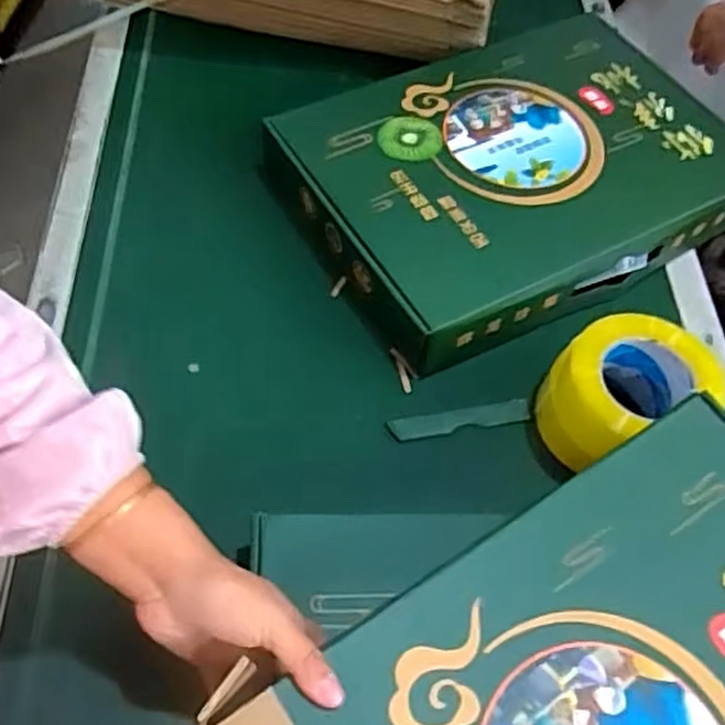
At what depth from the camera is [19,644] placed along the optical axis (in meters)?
0.544

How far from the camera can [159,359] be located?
0.701 m

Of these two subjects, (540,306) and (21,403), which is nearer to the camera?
(21,403)

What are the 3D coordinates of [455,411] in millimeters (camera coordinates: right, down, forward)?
(84, 44, 691)

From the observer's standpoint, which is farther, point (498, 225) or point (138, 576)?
point (498, 225)

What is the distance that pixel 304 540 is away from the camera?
54.7 cm

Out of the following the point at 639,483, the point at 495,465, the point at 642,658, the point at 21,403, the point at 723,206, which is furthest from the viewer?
the point at 723,206

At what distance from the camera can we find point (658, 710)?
0.428 metres

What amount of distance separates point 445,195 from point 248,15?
0.392 meters

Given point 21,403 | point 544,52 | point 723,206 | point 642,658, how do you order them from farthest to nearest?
point 544,52
point 723,206
point 642,658
point 21,403

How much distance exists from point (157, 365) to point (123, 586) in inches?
12.50

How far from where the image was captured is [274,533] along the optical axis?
21.49 inches

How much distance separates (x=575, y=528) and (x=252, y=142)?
0.541m

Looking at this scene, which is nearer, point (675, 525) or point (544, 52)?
point (675, 525)

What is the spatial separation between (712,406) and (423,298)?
0.821 feet

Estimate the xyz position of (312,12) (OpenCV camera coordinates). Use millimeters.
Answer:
(-59, -408, 887)

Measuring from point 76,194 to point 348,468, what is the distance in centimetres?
40.9

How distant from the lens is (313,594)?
52.5cm

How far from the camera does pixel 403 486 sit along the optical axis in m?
0.652

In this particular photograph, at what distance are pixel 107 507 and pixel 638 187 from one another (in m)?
0.588

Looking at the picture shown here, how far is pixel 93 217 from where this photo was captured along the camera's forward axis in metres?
0.777

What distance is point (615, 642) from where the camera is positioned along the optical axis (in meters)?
0.443

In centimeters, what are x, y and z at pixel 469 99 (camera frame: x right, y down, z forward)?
(11.1, -27.3, 80.0)
